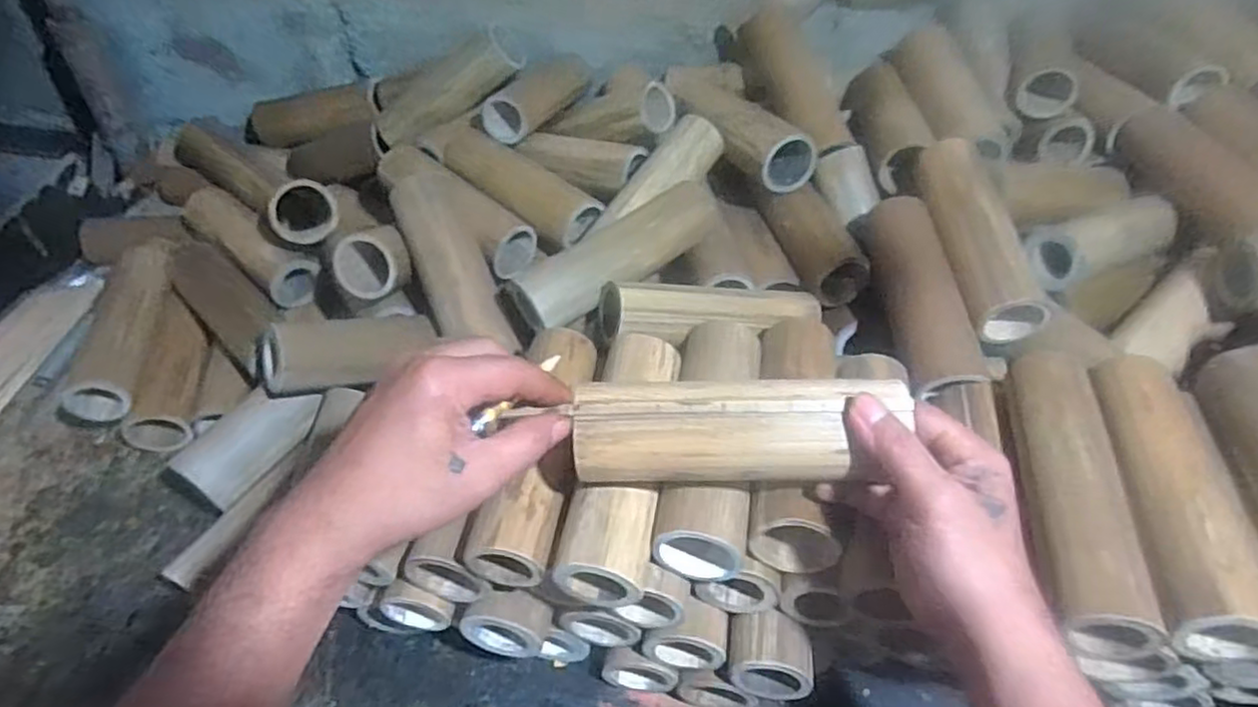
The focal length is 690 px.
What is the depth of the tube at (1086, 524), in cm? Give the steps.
Edges: (1030, 352), (1121, 661)
Real size ~ 18.6 cm
Apparent size = sqrt((1121 - 1030)**2 + (661 - 352)**2) = 322 px
Depth = focal length * real size / apparent size = 690 * 18.6 / 322 = 39.9 cm
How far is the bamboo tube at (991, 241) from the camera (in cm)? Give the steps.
Edges: (940, 140), (1022, 339)
Real size ~ 17.0 cm
Apparent size = sqrt((1022 - 940)**2 + (339 - 140)**2) = 215 px
Depth = focal length * real size / apparent size = 690 * 17.0 / 215 = 54.6 cm
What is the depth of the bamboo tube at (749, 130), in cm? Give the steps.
Edges: (665, 79), (811, 177)
Real size ~ 16.8 cm
Apparent size = sqrt((811 - 665)**2 + (177 - 79)**2) = 176 px
Depth = focal length * real size / apparent size = 690 * 16.8 / 176 = 65.9 cm
